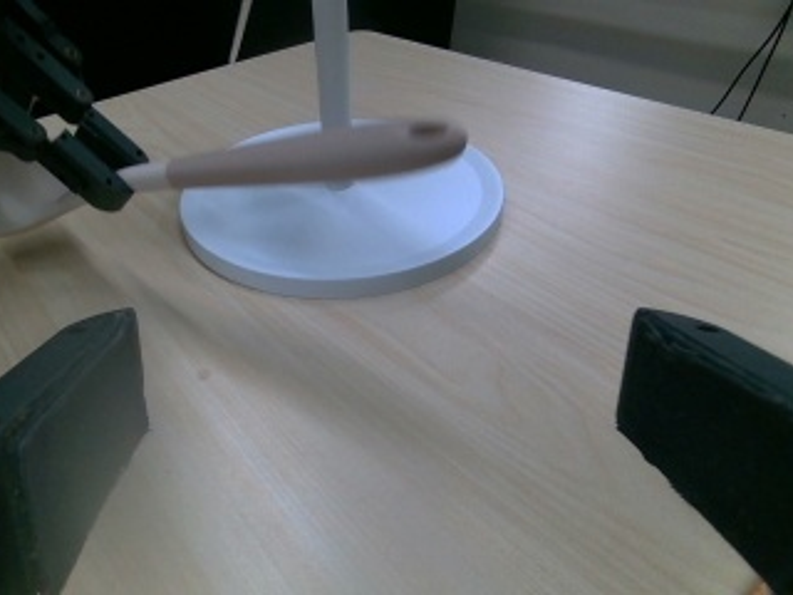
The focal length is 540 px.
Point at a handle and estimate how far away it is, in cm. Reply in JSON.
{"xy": [400, 145], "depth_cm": 21.7}
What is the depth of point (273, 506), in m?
0.19
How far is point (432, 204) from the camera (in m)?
0.33
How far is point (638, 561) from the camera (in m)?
0.17
